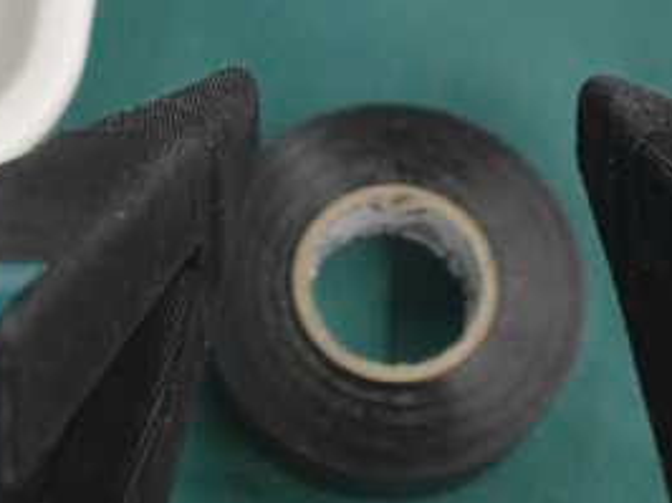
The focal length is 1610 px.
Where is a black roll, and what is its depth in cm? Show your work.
Location: (382, 170)
Opposite edges: (363, 489), (449, 117)
Span in pixels = sqrt((449 - 363)**2 + (489 - 117)**2) = 382 px
True span ~ 7.0 cm
Distance = focal length * true span / span in pixels = 1610 * 7.0 / 382 = 29.5 cm
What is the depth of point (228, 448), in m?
0.284
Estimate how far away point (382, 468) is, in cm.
27.0
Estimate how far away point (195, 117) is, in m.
0.145
